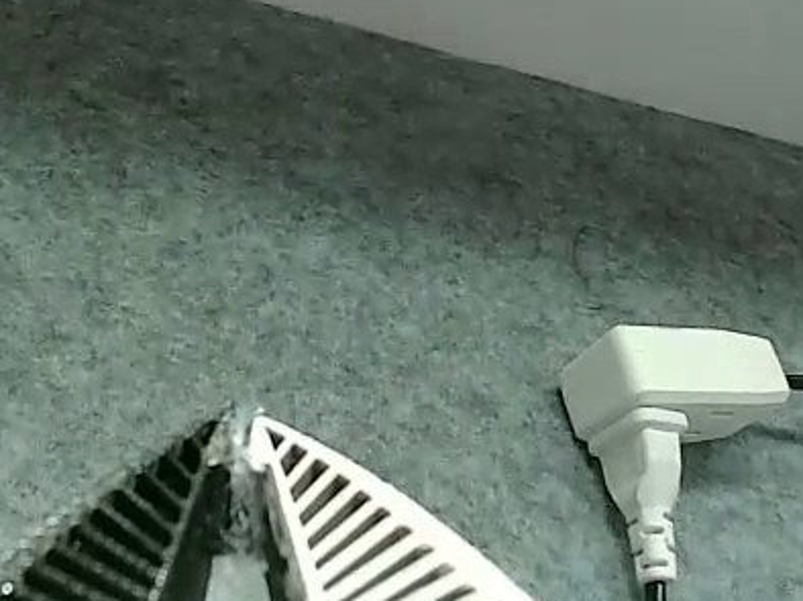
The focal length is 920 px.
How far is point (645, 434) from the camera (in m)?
0.212
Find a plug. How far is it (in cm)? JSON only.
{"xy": [649, 392], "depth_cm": 21.1}
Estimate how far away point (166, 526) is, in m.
0.106
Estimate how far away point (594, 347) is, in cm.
22.5
